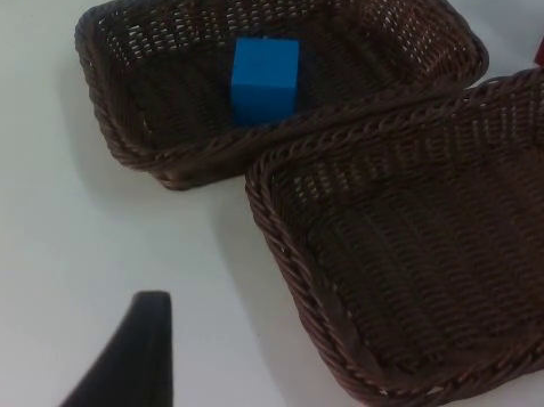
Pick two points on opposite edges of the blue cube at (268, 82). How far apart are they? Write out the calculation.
Real span ≈ 4.9 cm
Edge pixels: (231, 80), (297, 85)
Span in the image = √((297 - 231)² + (85 - 80)²) = 66 px
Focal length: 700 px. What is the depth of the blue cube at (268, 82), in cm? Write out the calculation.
Depth = focal length × real span / span in the image = 700 × 4.9 / 66 = 52.0 cm
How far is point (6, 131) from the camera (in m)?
0.60
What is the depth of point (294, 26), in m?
0.64
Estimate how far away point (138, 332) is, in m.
0.12
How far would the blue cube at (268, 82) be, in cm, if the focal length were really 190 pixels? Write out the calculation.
Depth = focal length × real span / span in the image = 190 × 4.9 / 66 = 14.1 cm
